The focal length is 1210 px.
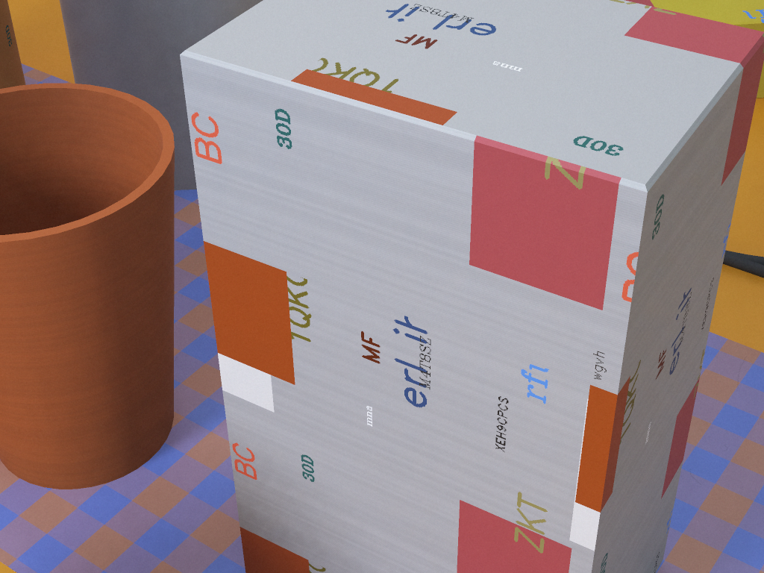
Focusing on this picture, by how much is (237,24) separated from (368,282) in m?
0.06

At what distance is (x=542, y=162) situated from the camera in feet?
0.67

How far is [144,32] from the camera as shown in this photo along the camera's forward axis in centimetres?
44.5

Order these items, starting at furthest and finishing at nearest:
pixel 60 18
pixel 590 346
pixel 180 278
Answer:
1. pixel 60 18
2. pixel 180 278
3. pixel 590 346

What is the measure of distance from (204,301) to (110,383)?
0.322 feet

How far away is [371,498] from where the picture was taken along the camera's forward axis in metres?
0.28

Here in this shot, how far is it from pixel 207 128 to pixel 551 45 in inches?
2.75

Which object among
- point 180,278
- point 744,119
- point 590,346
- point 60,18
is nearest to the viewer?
point 590,346

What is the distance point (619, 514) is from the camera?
260 mm

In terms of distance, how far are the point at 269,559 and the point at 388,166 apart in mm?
140

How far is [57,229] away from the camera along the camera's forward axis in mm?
294

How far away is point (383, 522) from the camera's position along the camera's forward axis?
0.931ft

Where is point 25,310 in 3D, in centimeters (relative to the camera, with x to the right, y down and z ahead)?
(-9.0, 0.6, 30.7)

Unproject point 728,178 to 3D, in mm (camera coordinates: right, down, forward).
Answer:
(71, -22, 248)

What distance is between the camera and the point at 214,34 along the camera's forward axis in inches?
9.42

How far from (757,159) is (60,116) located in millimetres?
289

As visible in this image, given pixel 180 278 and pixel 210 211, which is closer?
pixel 210 211

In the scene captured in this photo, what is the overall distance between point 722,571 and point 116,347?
17.8 centimetres

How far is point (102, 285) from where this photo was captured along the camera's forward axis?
12.25 inches

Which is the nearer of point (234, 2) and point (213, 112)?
point (213, 112)

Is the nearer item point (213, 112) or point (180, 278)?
point (213, 112)

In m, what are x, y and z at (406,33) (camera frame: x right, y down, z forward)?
(0.005, -0.050, 0.239)

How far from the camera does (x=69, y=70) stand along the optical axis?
56.9 centimetres
